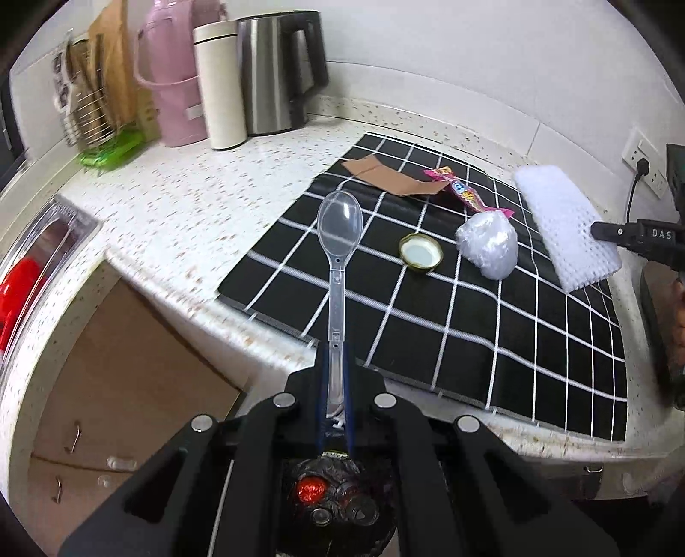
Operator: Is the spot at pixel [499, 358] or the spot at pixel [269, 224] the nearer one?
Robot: spot at pixel [499, 358]
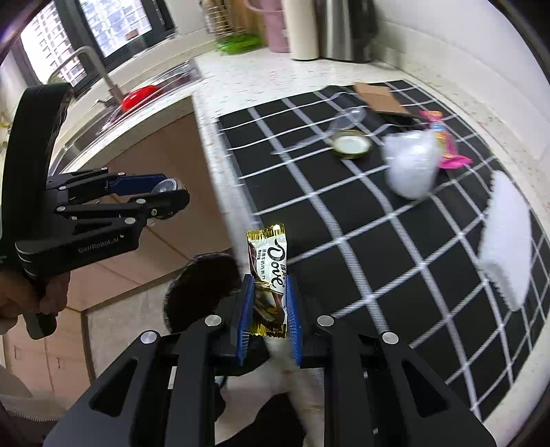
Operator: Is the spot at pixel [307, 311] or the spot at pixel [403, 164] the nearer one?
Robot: spot at pixel [307, 311]
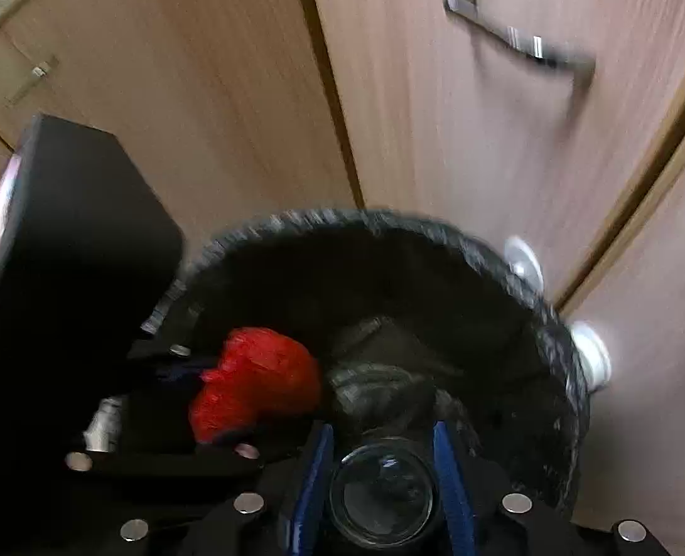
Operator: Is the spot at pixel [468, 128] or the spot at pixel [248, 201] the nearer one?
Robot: spot at pixel [468, 128]
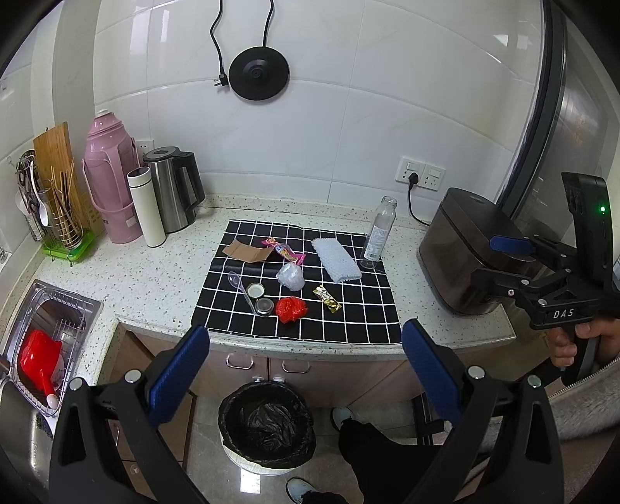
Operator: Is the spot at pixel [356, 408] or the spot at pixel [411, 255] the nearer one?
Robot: spot at pixel [411, 255]
